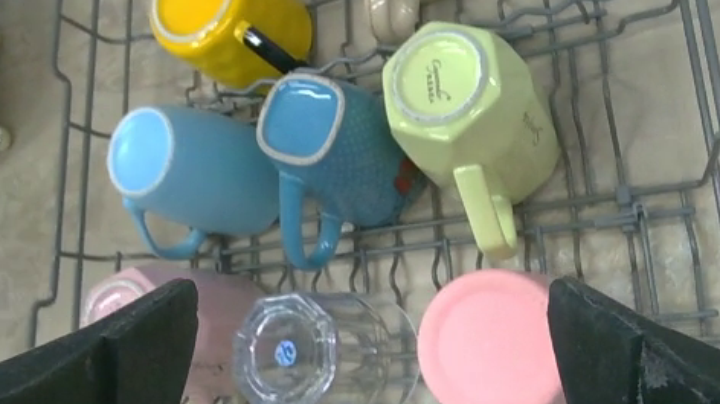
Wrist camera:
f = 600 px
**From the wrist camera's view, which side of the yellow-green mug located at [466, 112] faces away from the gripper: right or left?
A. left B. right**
B

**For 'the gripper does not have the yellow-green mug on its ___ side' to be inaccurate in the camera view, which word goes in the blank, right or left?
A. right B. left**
A

